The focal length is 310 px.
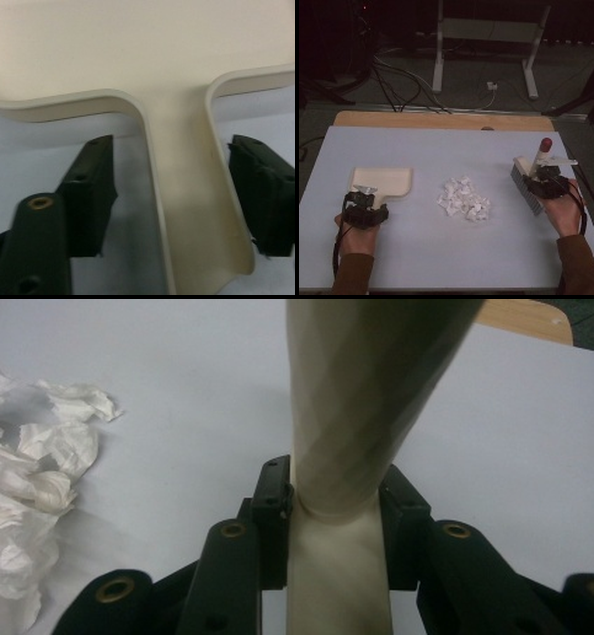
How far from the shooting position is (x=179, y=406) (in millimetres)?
212

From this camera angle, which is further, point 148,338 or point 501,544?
point 148,338

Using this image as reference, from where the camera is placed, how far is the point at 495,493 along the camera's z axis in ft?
0.63

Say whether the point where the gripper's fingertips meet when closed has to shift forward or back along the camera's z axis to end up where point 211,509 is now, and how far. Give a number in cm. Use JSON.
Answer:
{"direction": "forward", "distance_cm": 6.5}

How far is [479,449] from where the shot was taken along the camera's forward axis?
20.8 cm

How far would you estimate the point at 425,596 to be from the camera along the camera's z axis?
0.07 meters

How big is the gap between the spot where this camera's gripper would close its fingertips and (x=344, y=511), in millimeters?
32

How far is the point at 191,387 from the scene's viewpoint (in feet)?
0.72

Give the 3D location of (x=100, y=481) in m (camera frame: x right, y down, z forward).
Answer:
(-0.118, 0.008, 0.182)

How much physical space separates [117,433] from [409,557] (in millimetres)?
194

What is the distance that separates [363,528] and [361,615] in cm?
2.2

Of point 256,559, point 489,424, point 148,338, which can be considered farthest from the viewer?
point 148,338

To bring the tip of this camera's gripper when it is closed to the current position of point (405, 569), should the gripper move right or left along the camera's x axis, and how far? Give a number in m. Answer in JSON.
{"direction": "right", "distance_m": 0.020}

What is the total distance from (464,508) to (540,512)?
0.05 meters

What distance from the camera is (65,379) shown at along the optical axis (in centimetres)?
21.7

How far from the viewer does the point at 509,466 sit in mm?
203

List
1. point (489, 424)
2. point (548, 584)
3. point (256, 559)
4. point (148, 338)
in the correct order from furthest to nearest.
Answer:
point (148, 338) > point (489, 424) > point (548, 584) > point (256, 559)

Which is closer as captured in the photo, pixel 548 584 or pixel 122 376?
pixel 548 584

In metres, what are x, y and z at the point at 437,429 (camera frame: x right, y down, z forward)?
(0.100, -0.027, 0.214)

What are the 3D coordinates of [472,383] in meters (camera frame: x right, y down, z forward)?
(0.139, -0.066, 0.237)

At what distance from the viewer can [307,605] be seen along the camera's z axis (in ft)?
0.24

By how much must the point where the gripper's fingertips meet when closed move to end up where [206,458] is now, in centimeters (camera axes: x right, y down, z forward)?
(-6.6, -1.5, 8.1)

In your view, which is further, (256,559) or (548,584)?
(548,584)

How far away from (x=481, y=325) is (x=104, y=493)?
32.9 cm

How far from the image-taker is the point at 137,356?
23.1 centimetres

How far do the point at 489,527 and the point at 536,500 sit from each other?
41mm

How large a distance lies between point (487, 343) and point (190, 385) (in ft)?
0.82
